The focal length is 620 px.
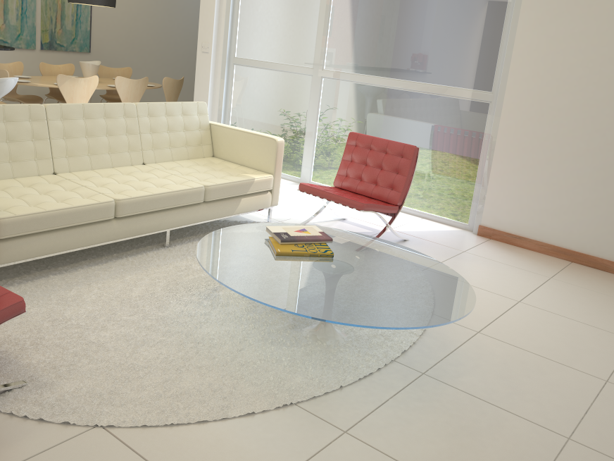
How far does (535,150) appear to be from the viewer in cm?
529

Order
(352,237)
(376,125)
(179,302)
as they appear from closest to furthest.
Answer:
(179,302), (352,237), (376,125)

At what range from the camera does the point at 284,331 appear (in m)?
3.41

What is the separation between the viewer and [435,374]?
3189 millimetres

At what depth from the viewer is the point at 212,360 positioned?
9.98ft

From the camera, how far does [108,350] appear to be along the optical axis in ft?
9.86

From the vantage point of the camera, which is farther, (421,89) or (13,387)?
(421,89)

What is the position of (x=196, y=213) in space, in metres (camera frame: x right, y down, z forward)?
(-0.81, -0.13, 4.55)

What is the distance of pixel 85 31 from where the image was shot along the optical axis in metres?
9.20

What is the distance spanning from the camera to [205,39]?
7247mm

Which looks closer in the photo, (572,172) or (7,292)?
(7,292)

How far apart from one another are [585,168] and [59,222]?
3999mm

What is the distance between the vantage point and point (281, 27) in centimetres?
674

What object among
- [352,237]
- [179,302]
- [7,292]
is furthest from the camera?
[352,237]

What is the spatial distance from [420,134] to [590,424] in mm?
3537

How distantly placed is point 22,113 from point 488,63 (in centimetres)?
383

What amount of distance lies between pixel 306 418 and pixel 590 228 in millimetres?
3451

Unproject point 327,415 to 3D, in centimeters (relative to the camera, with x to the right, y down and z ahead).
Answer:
(8, 79, 273)

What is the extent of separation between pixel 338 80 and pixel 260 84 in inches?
42.4

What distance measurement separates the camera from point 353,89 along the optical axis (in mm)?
6331

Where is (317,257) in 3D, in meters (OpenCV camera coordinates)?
(0.06, 0.15, 3.43)

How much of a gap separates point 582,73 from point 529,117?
1.74 ft
